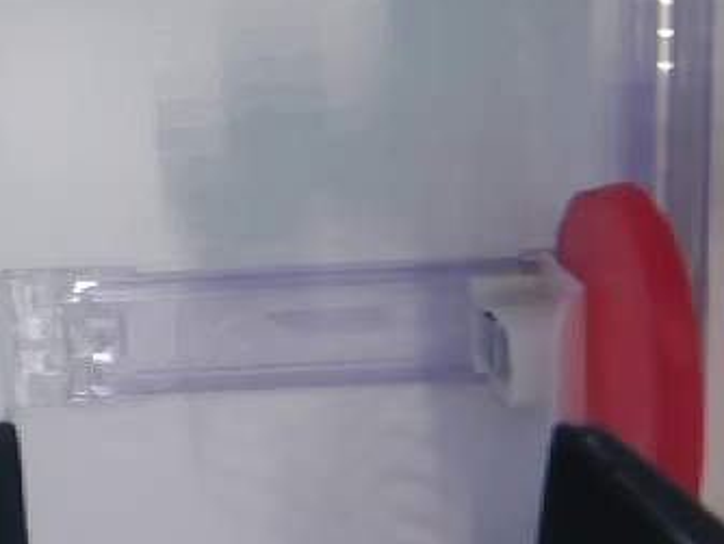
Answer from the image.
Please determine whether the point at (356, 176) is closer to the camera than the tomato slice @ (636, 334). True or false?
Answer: False.
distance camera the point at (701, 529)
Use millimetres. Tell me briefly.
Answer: The point at (701, 529) has a depth from the camera of 96mm.
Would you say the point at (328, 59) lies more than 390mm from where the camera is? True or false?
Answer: False.
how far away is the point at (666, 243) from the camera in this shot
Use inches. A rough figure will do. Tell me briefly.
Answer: Looking through the camera, the point at (666, 243) is about 9in away.
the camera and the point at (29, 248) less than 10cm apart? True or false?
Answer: False.
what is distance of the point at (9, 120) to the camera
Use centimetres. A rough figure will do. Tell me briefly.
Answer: The point at (9, 120) lies at roughly 27cm from the camera.
